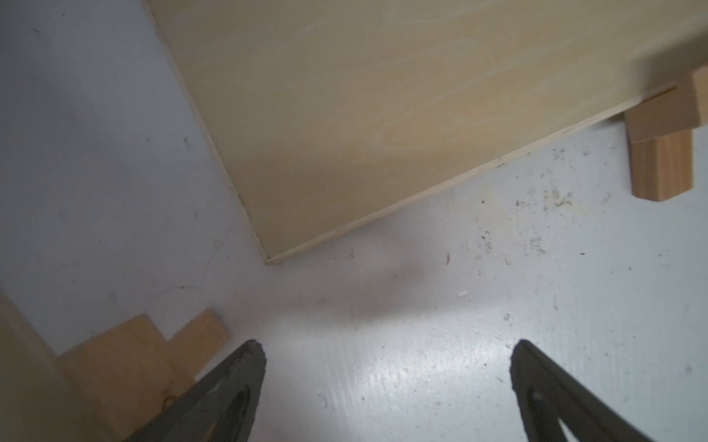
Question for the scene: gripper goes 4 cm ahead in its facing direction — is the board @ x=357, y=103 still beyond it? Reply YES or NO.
YES
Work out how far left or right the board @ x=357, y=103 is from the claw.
0.5 cm left
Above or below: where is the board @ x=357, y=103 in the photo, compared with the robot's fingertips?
above
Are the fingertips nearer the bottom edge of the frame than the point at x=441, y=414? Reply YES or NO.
NO
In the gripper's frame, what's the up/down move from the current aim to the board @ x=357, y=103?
8.5 cm up
